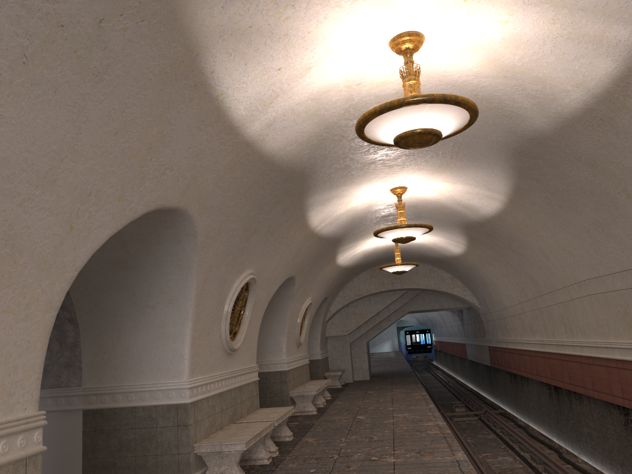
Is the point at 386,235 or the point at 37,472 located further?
the point at 386,235

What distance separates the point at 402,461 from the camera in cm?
685

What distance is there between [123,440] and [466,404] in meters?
15.7

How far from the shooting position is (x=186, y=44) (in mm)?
3579

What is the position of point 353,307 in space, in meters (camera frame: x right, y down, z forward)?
(1.35, 2.52, 19.51)

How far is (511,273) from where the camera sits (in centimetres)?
1223

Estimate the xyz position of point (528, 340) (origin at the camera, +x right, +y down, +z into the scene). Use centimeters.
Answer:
(505, 248, 1303)

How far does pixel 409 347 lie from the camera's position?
40427mm

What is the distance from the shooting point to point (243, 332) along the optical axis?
8.36 metres

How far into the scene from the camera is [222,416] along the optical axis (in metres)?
7.34

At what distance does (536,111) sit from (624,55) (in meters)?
1.43

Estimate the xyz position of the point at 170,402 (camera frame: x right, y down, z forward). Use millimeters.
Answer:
(-1651, 1883, 6218)

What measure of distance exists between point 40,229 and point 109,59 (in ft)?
3.71

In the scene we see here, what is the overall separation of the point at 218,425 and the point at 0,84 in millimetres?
5485

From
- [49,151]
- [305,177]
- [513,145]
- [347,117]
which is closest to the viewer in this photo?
[49,151]

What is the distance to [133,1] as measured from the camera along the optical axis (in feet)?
9.86

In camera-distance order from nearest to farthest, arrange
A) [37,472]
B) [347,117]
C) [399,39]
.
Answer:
[37,472] → [399,39] → [347,117]

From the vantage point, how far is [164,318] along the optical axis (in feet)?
20.8

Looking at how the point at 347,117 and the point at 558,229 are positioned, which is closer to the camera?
the point at 347,117

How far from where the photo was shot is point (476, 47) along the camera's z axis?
4.77 metres

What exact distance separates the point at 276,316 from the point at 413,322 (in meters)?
44.1

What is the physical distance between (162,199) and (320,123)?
79.0 inches

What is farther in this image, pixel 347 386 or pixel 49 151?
pixel 347 386
